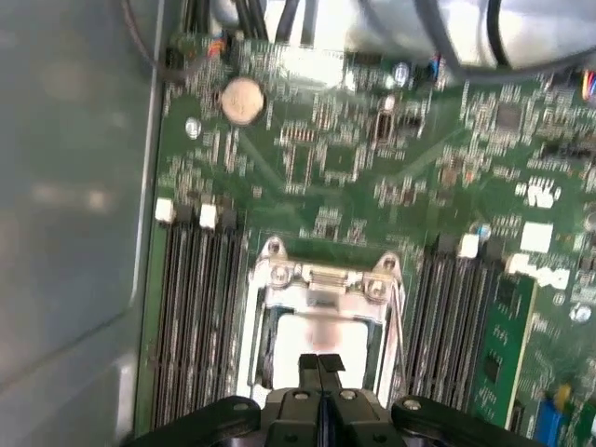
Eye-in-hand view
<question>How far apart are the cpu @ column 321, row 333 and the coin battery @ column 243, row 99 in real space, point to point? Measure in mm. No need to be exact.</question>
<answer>117 millimetres</answer>
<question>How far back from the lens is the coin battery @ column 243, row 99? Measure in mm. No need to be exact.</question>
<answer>172 millimetres</answer>
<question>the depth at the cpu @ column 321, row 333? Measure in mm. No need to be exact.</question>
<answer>177 millimetres</answer>
